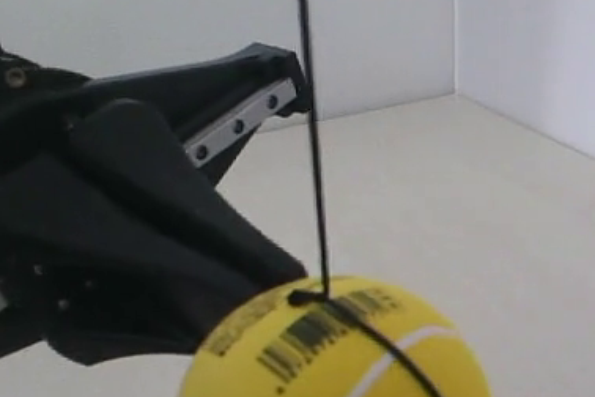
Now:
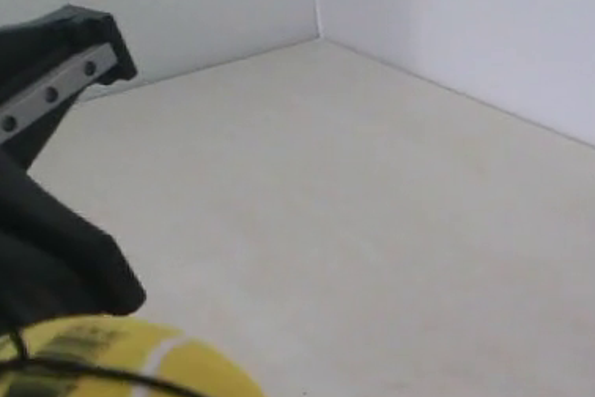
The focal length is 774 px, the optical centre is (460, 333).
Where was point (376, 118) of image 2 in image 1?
[507, 175]
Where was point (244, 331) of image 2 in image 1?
hidden
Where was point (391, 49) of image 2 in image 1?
[526, 109]
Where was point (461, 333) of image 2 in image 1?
out of view
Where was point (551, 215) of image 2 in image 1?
out of view
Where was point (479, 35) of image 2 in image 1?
out of view
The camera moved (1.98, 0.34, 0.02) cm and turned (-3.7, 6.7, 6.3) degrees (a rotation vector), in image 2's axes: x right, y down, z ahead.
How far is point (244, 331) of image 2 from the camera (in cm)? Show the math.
In image 1: hidden, so can't triangulate
Depth by eye ≈ 50.3 cm
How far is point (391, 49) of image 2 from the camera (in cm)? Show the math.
In image 1: (526, 109)
Lens distortion: small
With the camera's turn undone = (526, 109) rotated by (3.7, -6.7, -6.3) degrees = (408, 53)
Disparity in x = 408 - 391 = 17 px
Pixels from centre = 408 - 460 = -52 px
Depth = (focal length · move right - pixels from centre · move ahead) / disparity = (774 · 1.98 - (-52) · 0.02) / 17 = (1532.52 - (-1.04)) / 17 = 1533.56 / 17 = 90.2 cm
